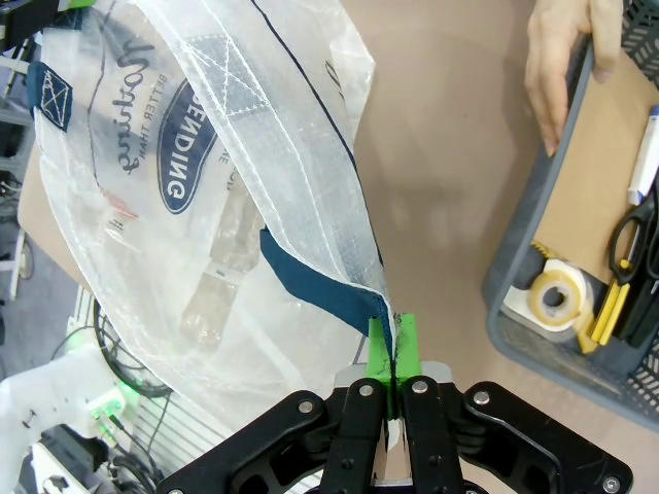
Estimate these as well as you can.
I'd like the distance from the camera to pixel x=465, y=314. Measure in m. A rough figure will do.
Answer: 0.33
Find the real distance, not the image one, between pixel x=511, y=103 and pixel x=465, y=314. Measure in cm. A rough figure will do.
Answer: 21
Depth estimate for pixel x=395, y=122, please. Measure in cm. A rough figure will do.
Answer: 35
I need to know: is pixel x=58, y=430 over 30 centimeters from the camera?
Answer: yep
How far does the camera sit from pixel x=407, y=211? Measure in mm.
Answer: 346
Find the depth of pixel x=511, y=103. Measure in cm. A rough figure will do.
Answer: 32
